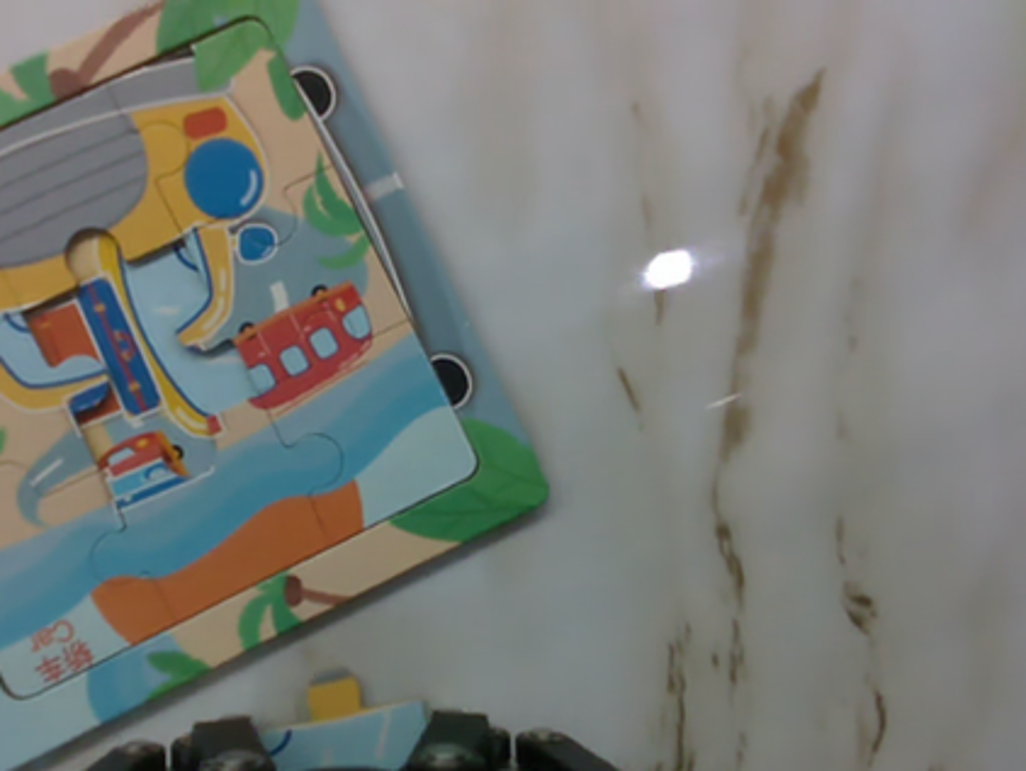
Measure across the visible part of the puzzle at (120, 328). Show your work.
True size ≈ 14.5 cm
Edge pixels: (0, 79), (269, 637)
Size in pixels = √((269 − 0)² + (637 − 79)²) = 619 px
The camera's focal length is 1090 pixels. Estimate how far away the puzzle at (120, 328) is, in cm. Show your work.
Depth = focal length × true size ÷ size in pixels = 1090 × 14.5 ÷ 619 = 25.5 cm
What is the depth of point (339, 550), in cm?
25.7
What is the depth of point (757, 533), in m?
0.267
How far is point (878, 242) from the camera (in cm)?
27.1
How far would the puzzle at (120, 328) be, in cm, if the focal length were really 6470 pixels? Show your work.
Depth = focal length × true size ÷ size in pixels = 6470 × 14.5 ÷ 619 = 151.6 cm
